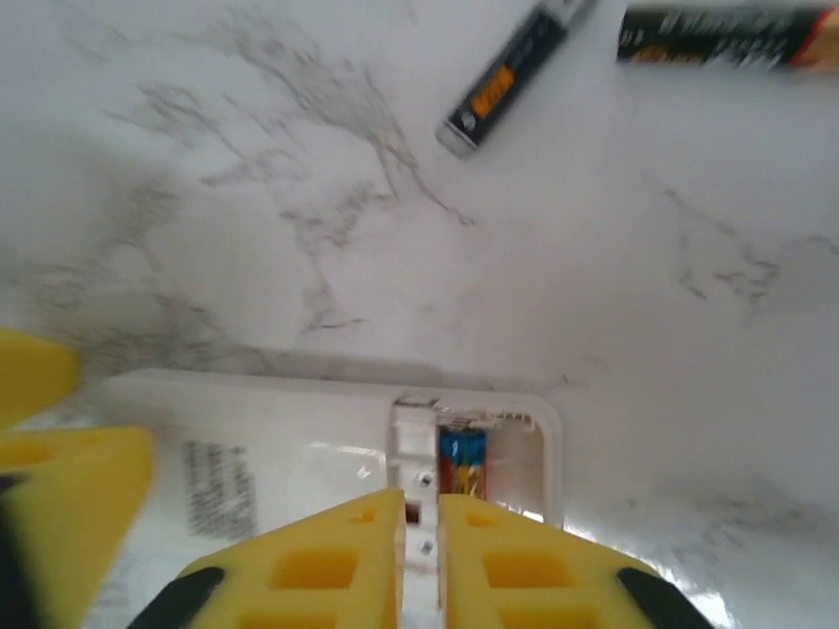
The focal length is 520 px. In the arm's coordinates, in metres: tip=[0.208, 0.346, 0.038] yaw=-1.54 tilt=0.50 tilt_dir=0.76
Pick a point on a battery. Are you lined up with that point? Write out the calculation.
Battery: at (540, 33)
Where the gripper would land: (455, 477)
Offset right in the picture ≈ 0.016 m
Offset up in the picture ≈ 0.094 m
Picture right, in the arm's axes = (cos(yaw), sin(yaw)) = (cos(-1.54), sin(-1.54)) = (0.031, -1.000)
Picture up, in the arm's axes = (-sin(yaw), cos(yaw)) = (1.000, 0.031)
Move = offset right × picture right + offset up × picture up = 0.016 × (0.031, -1.000) + 0.094 × (1.000, 0.031) = (0.094, -0.013) m
Target = tip + move = (0.208, 0.346) + (0.094, -0.013) = (0.302, 0.333) m
Distance to move = √(0.094² + (-0.013)²) = 0.095 m
Lined up (within 0.02 m)? 0.095 ≥ 0.02, so no
